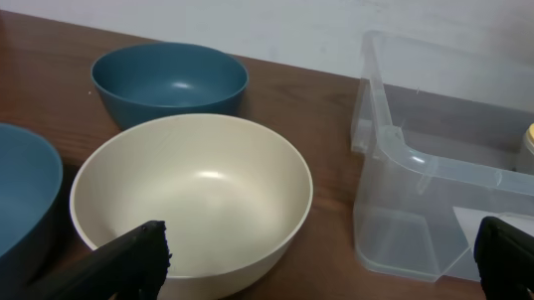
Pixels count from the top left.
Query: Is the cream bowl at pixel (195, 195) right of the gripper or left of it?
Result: left
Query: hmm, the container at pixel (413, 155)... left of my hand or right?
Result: right
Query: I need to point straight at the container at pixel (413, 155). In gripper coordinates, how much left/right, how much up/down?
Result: 6.0 cm right, 3.3 cm down
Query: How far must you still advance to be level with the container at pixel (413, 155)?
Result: 9.7 cm
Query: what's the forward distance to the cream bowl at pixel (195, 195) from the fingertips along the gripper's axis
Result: 17.0 cm
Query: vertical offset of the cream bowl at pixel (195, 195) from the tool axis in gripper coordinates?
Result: 12.3 cm down
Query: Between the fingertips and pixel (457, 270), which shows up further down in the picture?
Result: pixel (457, 270)
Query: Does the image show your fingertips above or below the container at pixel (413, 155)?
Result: below
